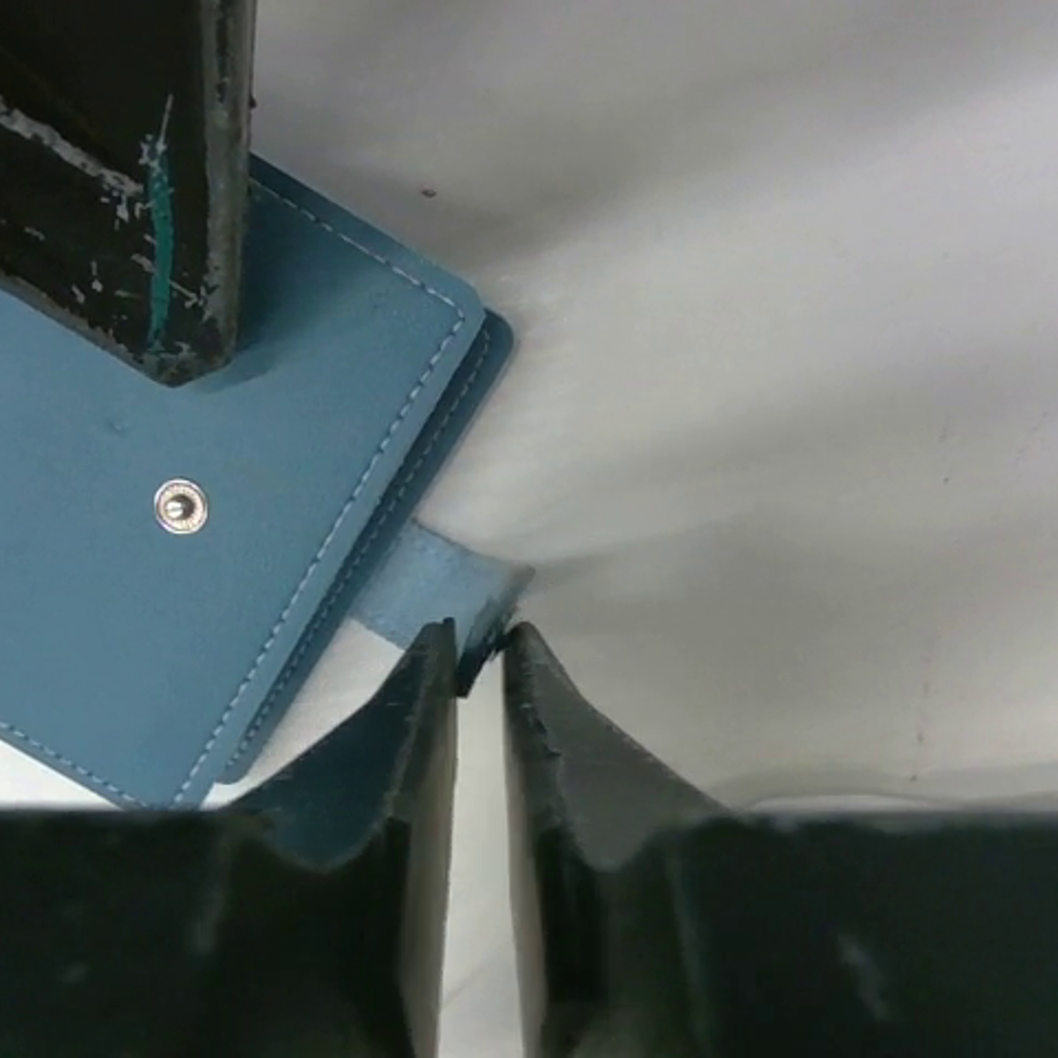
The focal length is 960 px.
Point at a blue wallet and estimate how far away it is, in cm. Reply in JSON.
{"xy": [131, 541], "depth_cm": 15.2}
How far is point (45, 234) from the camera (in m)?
0.11
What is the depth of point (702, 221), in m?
0.16
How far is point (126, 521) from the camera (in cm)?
15.1
